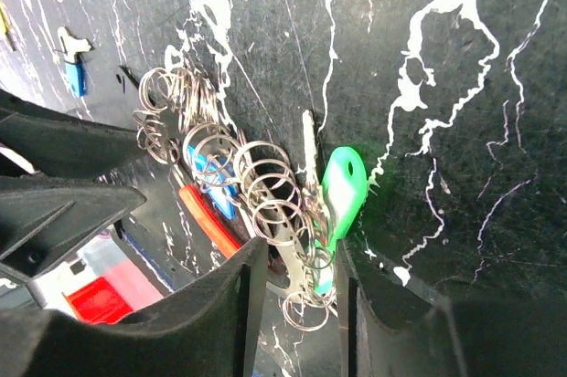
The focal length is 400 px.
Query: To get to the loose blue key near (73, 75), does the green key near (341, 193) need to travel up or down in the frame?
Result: up
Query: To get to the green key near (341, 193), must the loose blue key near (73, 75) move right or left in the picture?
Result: right
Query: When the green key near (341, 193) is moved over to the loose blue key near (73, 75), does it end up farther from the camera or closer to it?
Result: farther
